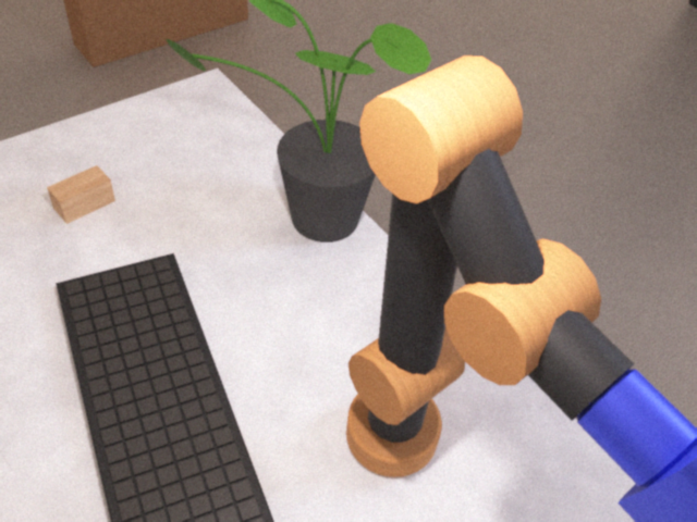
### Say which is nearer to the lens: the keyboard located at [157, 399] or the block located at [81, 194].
the keyboard

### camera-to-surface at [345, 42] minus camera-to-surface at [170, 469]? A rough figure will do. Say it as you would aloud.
one hundred seventy-nine centimetres

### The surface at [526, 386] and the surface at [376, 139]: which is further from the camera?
the surface at [526, 386]

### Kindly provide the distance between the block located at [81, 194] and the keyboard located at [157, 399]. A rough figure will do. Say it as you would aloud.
twenty-nine centimetres

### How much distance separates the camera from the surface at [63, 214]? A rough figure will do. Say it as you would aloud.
eighty-eight centimetres

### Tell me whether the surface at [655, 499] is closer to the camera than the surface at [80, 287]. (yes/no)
yes

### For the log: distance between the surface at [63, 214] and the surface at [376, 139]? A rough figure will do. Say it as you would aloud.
fifty-five centimetres

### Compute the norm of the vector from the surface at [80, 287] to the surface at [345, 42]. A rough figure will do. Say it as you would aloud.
one hundred eighty-three centimetres

